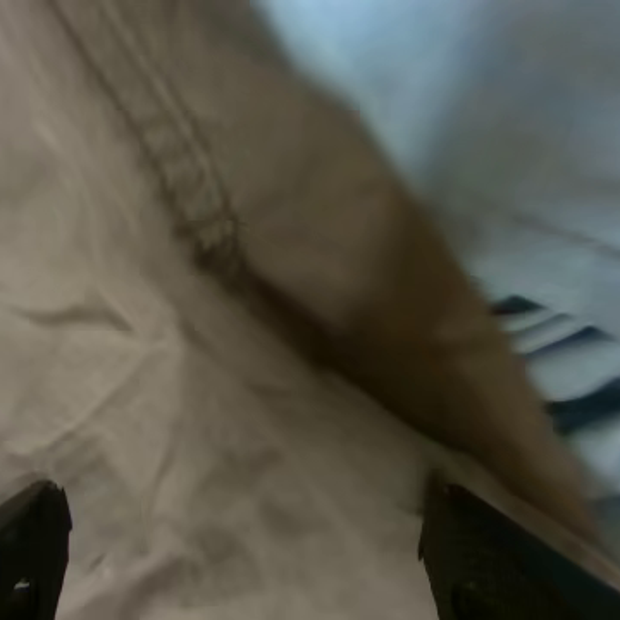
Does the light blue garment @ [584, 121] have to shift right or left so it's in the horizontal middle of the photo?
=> left
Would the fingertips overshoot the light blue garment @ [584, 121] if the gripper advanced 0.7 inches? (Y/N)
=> N
